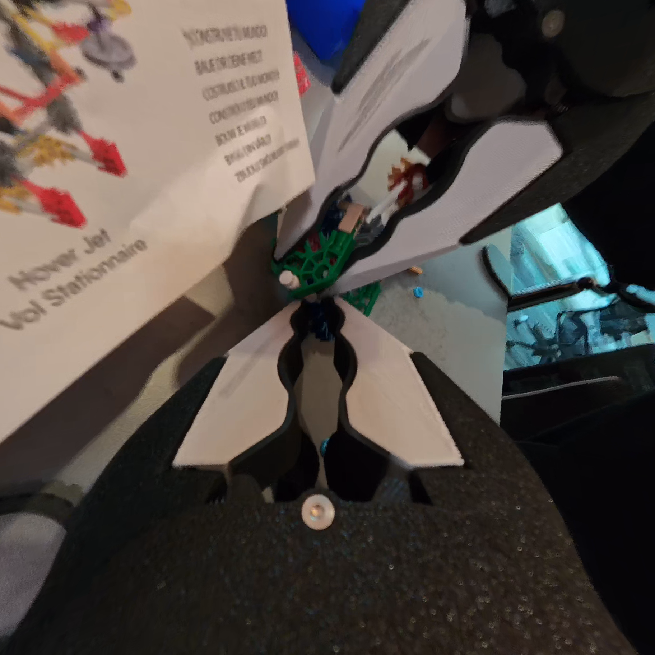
Is the spot at pixel (594, 230) farther from the camera than the spot at pixel (595, 645), or is it the other way around?
=> spot at pixel (594, 230)
Which one is closer to the lens, the spot at pixel (175, 136) or the spot at pixel (528, 318), in this image?
=> spot at pixel (175, 136)
How far is the spot at pixel (536, 426) from me, looking through this camera in m? Digits only.
=> 0.733
Distance of the spot at pixel (170, 170) relative to the spot at pixel (536, 426) in m? Digits only.
=> 0.918
Range to the spot at pixel (170, 170) in m? Digits only.
=> 0.050
How far back from the lens is the spot at pixel (381, 335) in m? Digits only.
=> 0.103
